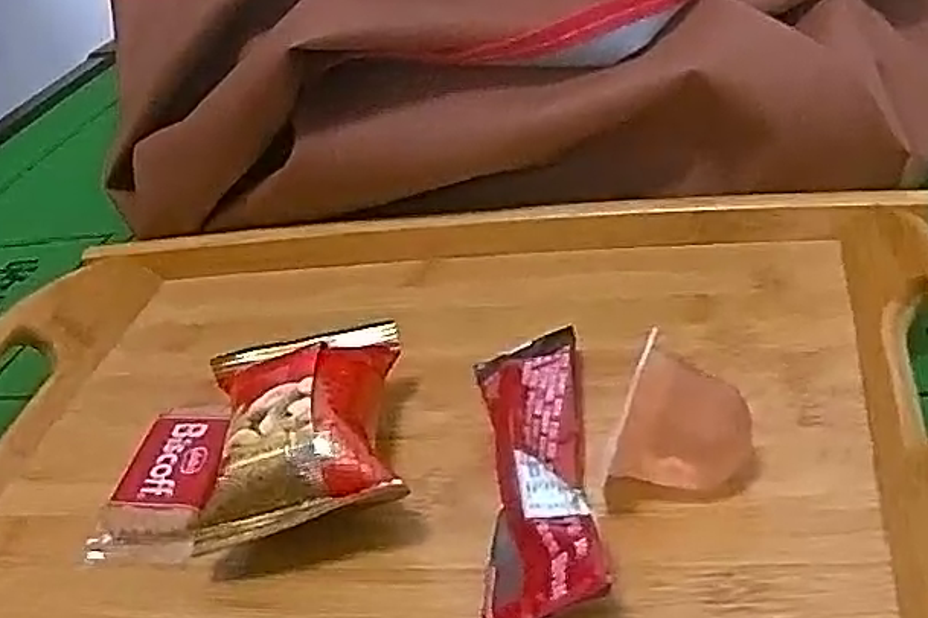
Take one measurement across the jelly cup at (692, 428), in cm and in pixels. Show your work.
Physical size: about 3.7 cm
Edges: (670, 498), (710, 374)
Apparent size = sqrt((710 - 670)^2 + (498 - 374)^2) = 130 px
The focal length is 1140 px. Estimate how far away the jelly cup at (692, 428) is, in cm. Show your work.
Depth = focal length * physical size / apparent size = 1140 * 3.7 / 130 = 32.4 cm
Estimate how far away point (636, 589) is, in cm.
29.8
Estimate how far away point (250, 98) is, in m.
0.44
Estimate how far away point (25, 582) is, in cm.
32.9
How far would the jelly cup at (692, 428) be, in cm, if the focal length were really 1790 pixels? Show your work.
Depth = focal length * physical size / apparent size = 1790 * 3.7 / 130 = 50.9 cm
